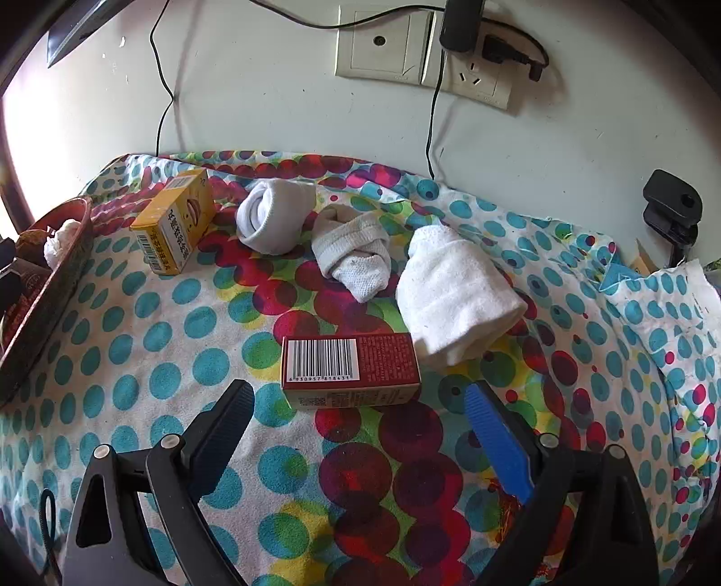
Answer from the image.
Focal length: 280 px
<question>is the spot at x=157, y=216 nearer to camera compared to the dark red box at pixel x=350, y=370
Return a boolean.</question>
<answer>False</answer>
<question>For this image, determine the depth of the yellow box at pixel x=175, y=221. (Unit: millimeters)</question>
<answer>About 167 mm</answer>
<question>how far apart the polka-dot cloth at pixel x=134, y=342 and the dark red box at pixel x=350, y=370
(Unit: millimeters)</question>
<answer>About 153 mm</answer>
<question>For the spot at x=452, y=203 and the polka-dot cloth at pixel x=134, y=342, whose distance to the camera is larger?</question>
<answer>The spot at x=452, y=203</answer>
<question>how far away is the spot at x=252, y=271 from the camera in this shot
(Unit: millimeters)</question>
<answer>About 190 mm</answer>
